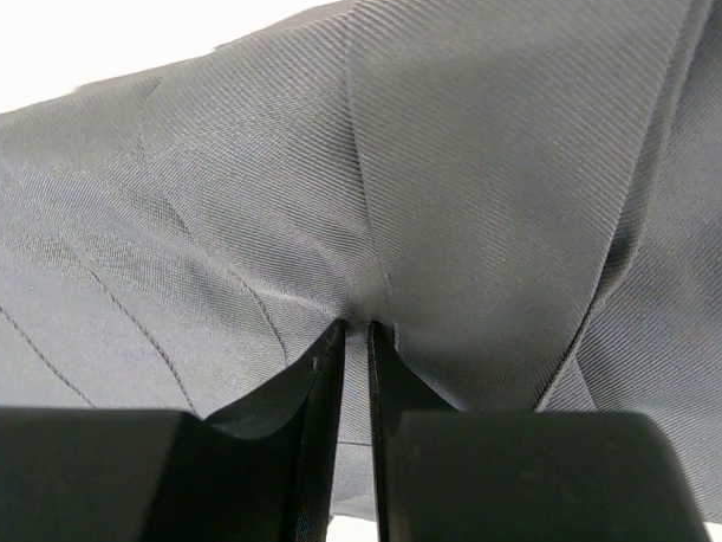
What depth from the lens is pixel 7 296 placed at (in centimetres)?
17.3

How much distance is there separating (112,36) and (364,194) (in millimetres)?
73

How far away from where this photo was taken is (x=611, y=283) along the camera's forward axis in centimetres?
10.7

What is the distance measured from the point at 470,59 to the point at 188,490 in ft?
0.28

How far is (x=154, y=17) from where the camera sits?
0.356ft

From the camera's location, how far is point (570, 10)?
8.1cm

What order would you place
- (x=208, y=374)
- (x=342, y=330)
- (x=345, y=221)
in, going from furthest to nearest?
(x=208, y=374), (x=342, y=330), (x=345, y=221)

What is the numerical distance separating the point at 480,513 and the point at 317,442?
65 mm

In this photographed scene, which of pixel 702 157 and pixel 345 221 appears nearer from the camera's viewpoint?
pixel 702 157

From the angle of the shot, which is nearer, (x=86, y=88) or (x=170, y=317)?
(x=86, y=88)

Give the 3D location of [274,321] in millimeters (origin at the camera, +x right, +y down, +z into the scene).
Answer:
(-28, 16, 149)

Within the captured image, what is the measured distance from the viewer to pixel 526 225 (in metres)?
0.10

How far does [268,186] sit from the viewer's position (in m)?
0.11

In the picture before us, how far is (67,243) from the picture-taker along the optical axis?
5.74 inches

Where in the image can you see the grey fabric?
(460, 193)

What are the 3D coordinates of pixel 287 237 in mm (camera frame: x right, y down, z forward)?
(-19, -9, 121)

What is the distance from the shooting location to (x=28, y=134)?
5.06 inches

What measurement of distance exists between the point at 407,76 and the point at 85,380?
0.596ft
